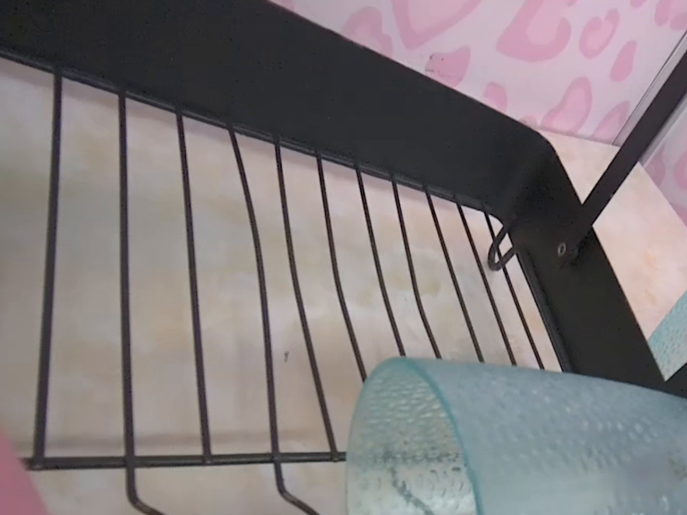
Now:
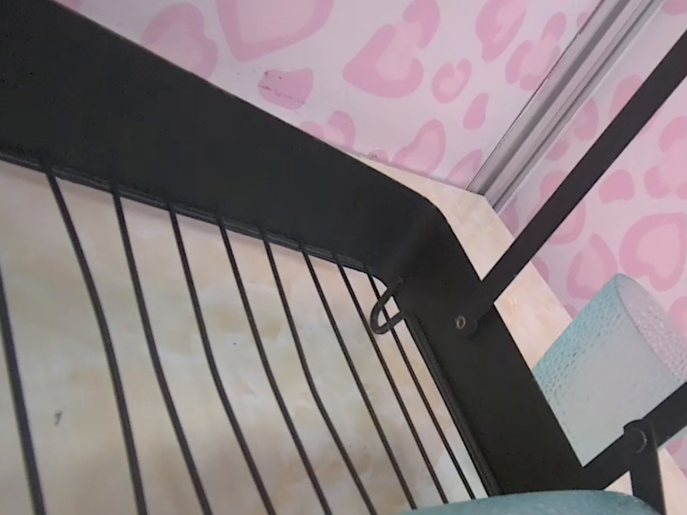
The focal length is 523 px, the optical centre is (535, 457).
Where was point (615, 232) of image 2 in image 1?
out of view
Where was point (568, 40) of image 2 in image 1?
out of view
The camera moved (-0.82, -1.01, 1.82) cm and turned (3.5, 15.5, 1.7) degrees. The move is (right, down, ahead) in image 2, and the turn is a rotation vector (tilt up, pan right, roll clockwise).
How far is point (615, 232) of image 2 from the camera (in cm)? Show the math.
In image 1: out of view, so can't triangulate
Depth ≈ 55.9 cm
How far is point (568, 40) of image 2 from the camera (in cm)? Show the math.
In image 1: out of view, so can't triangulate
Depth ≈ 49.7 cm
